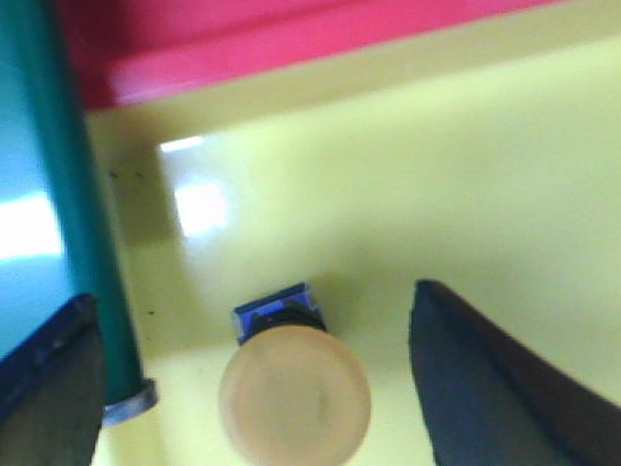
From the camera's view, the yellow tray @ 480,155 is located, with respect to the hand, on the right.
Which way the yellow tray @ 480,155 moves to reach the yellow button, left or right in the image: left.
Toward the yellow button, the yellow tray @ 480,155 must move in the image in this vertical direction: down.
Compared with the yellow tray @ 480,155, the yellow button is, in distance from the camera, closer.
